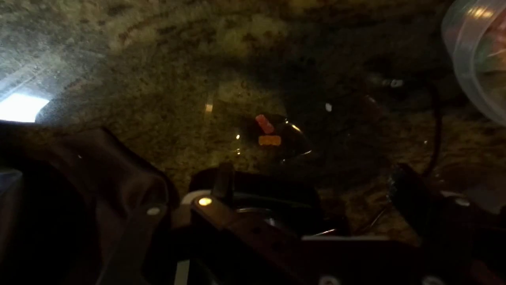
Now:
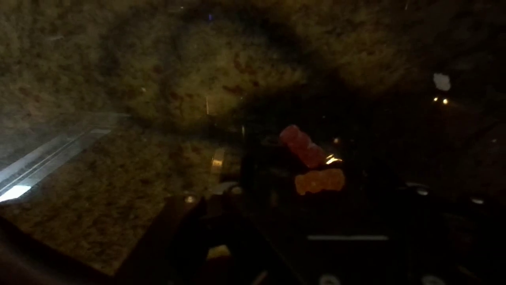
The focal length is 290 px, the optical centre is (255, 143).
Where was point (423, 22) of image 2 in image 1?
[323, 84]
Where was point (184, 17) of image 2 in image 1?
[223, 62]
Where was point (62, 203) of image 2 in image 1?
[145, 131]
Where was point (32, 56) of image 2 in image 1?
[151, 65]
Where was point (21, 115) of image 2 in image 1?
[137, 89]
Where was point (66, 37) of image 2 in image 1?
[169, 61]
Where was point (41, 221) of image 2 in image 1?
[131, 137]
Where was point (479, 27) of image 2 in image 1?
[345, 90]
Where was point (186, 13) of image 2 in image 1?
[225, 61]
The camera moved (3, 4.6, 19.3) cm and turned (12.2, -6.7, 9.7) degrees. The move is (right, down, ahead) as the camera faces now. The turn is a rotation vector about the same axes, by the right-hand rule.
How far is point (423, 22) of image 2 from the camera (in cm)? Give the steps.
Match in image 1: (323, 84)
Lens distortion: small
Without the rotation = (323, 84) rotated by (-12.2, 6.7, -9.7) degrees = (352, 132)
Parallax in y = 132 - 22 = 110 px
Pixels from centre = 132 - 143 = -11 px
Depth = (focal length * move down - pixels from centre * move ahead) / parallax = (290 * 4.6 - (-11) * 19.3) / 110 = (1334 - (-212.3)) / 110 = 1546.3 / 110 = 14.1 cm
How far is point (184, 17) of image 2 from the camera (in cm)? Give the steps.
Match in image 1: (223, 62)
Lens distortion: small
Without the rotation = (223, 62) rotated by (-12.2, 6.7, -9.7) degrees = (250, 129)
Parallax in y = 129 - 17 = 112 px
Pixels from centre = 129 - 143 = -14 px
Depth = (focal length * move down - pixels from centre * move ahead) / parallax = (290 * 4.6 - (-14) * 19.3) / 112 = (1334 - (-270.2)) / 112 = 1604.2 / 112 = 14.3 cm
